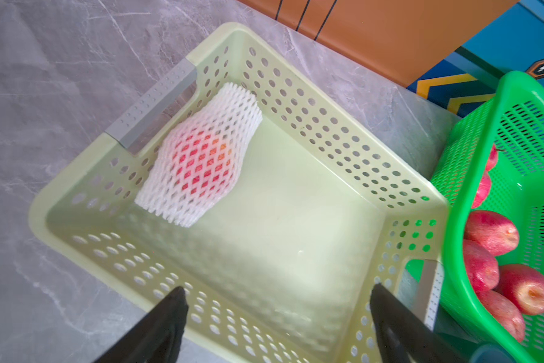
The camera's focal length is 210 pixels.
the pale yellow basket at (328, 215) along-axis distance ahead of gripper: 6.1 inches.
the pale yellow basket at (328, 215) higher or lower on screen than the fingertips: Higher.
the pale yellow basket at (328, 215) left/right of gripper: Right.
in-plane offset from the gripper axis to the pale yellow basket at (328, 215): 2.4 inches to the right; 2.7 inches down.
